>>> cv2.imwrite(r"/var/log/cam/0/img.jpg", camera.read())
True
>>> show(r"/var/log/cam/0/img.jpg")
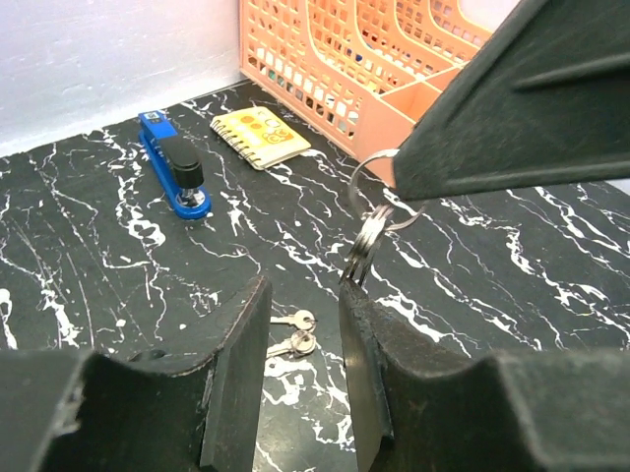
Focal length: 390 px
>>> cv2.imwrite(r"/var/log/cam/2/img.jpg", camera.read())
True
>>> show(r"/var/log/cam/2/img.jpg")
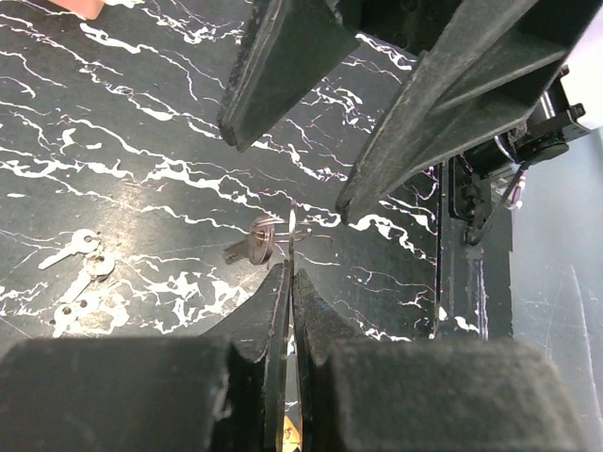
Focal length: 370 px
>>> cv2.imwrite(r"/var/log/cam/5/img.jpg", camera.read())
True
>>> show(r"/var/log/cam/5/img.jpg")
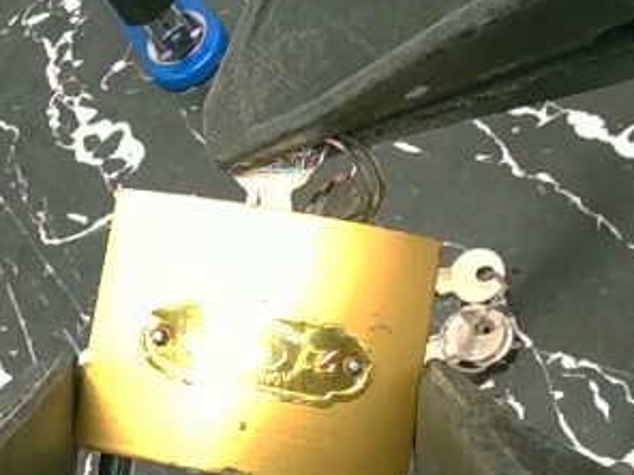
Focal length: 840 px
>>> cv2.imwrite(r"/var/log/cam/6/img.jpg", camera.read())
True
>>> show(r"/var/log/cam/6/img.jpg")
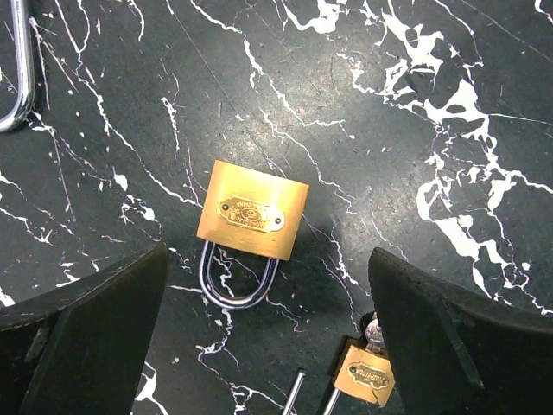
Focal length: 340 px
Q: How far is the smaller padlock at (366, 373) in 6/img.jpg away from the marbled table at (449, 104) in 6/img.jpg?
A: about 5.8 inches
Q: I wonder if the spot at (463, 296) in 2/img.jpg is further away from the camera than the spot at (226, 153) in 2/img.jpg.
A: yep
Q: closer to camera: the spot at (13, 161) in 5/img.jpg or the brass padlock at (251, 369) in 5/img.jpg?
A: the brass padlock at (251, 369) in 5/img.jpg
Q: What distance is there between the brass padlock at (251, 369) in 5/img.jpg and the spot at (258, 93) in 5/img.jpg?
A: about 1.9 inches
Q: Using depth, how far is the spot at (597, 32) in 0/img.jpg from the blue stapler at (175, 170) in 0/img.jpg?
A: about 13.0 inches
